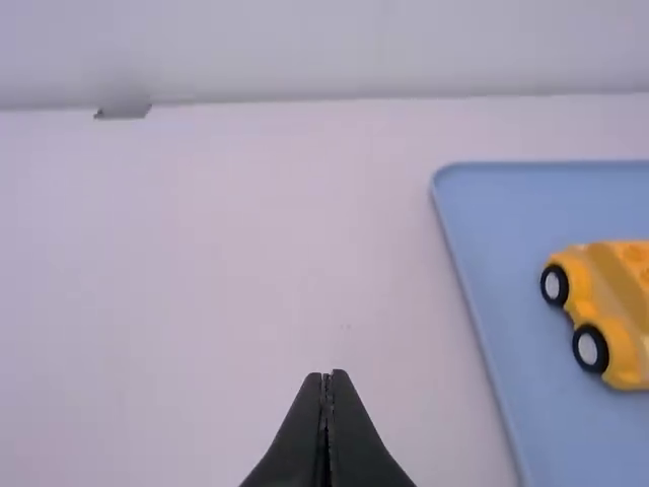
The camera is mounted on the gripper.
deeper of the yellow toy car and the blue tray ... The blue tray
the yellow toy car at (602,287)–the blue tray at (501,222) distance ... 0.11 m
